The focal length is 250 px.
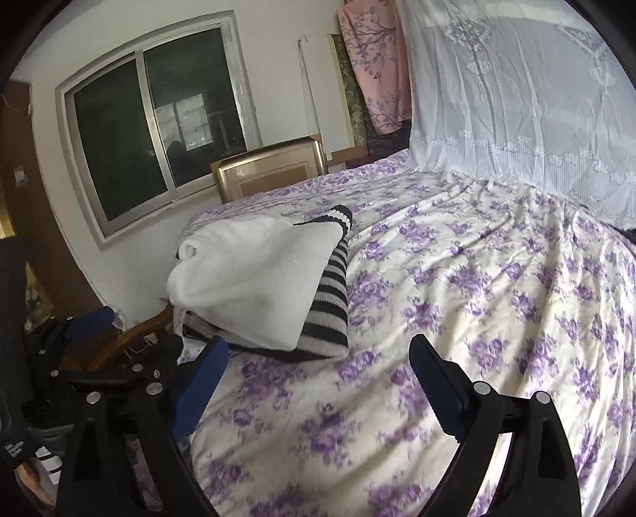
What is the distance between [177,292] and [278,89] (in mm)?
1436

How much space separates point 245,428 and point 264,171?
1.396 metres

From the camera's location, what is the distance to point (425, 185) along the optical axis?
665mm

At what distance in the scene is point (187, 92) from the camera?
1.007 m

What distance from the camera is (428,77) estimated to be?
2.030 feet

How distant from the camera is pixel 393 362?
250 mm

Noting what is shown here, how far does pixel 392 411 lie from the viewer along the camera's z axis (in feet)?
0.656

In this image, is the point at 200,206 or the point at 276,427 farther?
the point at 200,206

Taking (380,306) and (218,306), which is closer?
(218,306)

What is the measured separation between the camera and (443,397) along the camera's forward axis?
0.245ft

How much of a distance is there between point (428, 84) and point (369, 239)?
70.7 centimetres

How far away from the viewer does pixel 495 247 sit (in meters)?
0.388

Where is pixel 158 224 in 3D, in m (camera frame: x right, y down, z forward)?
(-1.076, -0.311, 1.356)

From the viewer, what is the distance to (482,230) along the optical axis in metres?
0.444

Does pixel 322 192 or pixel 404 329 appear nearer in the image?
pixel 404 329

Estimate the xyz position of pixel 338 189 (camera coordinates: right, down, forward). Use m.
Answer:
(0.059, -0.251, 0.732)

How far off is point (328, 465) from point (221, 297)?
19.0cm

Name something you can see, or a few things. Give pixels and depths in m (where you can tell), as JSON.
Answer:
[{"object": "window", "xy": [151, 131]}, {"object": "flowered bedsheet", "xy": [457, 286], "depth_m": 0.338}]
